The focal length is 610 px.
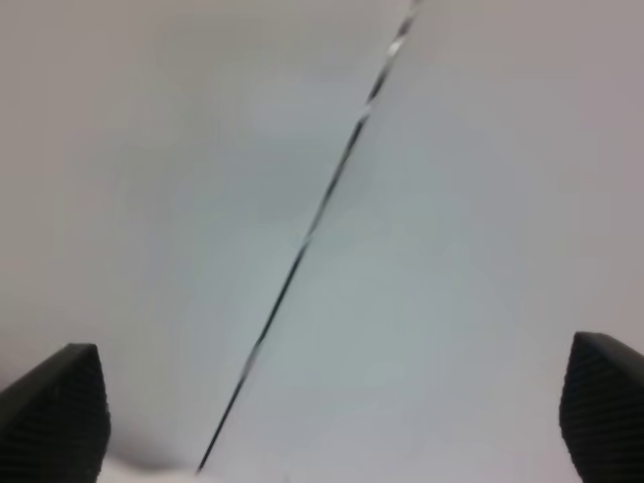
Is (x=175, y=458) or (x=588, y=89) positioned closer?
(x=588, y=89)

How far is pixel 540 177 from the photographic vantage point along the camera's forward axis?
0.345 meters

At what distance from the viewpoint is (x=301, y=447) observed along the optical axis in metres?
0.472

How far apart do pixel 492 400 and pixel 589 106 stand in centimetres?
20.4

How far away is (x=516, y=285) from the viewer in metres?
0.377

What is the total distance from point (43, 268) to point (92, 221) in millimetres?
62

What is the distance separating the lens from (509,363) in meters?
0.403

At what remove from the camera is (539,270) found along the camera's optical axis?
370 millimetres

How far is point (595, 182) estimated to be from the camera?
13.42 inches

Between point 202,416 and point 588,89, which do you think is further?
point 202,416

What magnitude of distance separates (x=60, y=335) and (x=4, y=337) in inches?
2.06

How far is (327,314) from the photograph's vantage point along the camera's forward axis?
1.349 ft

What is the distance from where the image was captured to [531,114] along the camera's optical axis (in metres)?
0.330

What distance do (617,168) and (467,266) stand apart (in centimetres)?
9.9

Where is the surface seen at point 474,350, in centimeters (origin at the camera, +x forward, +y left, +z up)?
(40.4, -9.9, -7.1)

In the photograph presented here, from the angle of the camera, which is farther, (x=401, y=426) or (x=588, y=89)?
(x=401, y=426)

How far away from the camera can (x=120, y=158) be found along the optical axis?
1.283 ft

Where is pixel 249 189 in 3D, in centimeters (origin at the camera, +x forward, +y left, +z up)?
(38.1, 4.7, 3.3)

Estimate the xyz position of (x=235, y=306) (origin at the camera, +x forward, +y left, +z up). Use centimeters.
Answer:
(42.5, 6.1, -4.4)

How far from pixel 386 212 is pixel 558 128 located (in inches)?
4.15

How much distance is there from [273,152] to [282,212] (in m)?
0.040
